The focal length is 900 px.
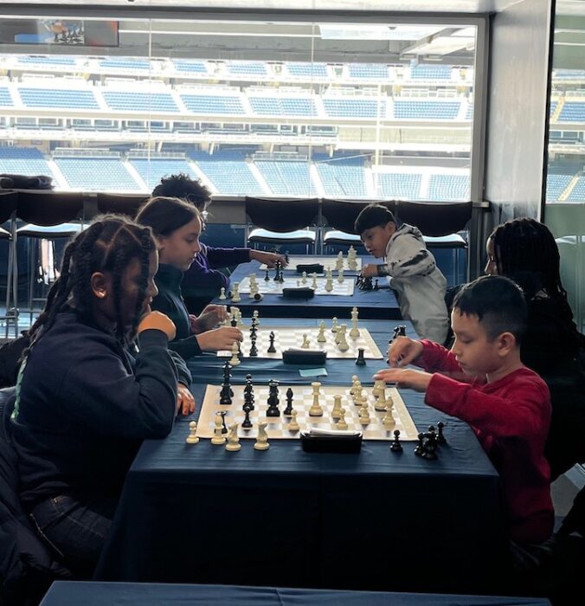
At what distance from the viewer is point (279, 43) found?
789cm

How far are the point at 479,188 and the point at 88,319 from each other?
615 cm

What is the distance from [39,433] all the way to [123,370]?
237 millimetres

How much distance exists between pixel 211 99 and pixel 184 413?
6.52 metres

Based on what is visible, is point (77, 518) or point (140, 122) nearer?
point (77, 518)

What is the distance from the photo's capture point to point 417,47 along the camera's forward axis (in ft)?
26.3

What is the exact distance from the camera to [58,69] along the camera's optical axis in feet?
27.1

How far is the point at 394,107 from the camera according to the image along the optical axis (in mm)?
8266

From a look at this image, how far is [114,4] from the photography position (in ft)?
24.5

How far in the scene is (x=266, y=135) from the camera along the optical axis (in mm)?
8281

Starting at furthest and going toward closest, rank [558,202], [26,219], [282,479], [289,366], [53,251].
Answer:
[53,251] > [26,219] > [558,202] > [289,366] > [282,479]

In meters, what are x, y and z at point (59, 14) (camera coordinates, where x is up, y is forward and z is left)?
(2.47, 7.67, 2.00)

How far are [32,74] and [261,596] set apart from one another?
769 centimetres

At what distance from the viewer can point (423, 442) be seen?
1.95 m

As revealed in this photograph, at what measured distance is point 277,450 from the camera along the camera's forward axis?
6.39 feet

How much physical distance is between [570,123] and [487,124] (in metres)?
2.65

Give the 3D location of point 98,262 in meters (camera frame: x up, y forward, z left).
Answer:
(0.09, 2.04, 0.44)

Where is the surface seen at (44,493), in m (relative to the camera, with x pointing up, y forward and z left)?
(-0.42, 1.97, 0.55)

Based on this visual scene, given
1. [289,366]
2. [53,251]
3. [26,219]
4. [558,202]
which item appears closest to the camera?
[289,366]

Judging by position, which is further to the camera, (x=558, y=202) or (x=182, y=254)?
(x=558, y=202)

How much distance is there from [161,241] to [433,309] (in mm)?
1612

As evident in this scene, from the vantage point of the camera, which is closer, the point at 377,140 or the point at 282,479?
the point at 282,479

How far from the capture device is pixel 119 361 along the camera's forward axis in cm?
200
